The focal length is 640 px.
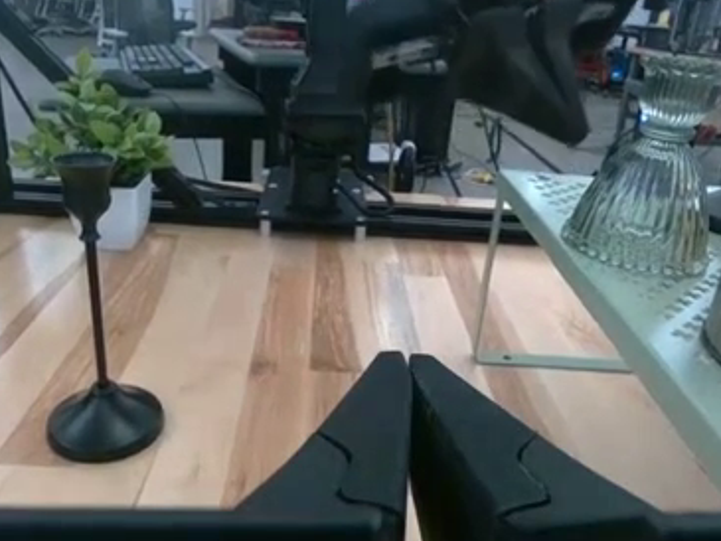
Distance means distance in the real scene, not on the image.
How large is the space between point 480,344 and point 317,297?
15.6cm

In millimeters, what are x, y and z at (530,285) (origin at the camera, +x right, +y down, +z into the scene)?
(172, 15, 654)

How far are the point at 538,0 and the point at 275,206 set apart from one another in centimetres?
43.2

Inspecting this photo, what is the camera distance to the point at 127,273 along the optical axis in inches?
23.54

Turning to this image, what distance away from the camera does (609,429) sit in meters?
0.435

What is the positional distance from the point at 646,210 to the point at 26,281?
51.1cm

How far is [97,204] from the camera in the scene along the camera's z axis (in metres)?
0.330

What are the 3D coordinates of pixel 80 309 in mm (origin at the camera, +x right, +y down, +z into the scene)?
(-233, 32, 526)

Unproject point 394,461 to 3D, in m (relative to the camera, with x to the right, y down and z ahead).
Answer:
(0.004, 0.020, 0.068)

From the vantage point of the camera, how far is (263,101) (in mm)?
1072

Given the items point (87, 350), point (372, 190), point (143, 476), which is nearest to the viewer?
point (143, 476)

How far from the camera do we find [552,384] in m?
0.485

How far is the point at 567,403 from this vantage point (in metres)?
0.461

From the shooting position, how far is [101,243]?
63.7 cm

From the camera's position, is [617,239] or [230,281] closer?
[617,239]

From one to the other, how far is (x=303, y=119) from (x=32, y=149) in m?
0.264

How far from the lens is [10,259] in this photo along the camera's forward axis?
0.604 metres

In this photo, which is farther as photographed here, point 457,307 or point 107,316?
point 457,307

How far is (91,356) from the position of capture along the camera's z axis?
0.465 m

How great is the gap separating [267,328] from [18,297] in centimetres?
21.6

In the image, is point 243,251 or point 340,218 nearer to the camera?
point 243,251

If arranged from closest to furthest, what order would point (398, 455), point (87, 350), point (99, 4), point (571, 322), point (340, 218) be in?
point (398, 455), point (87, 350), point (571, 322), point (340, 218), point (99, 4)

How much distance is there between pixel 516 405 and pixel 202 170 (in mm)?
722
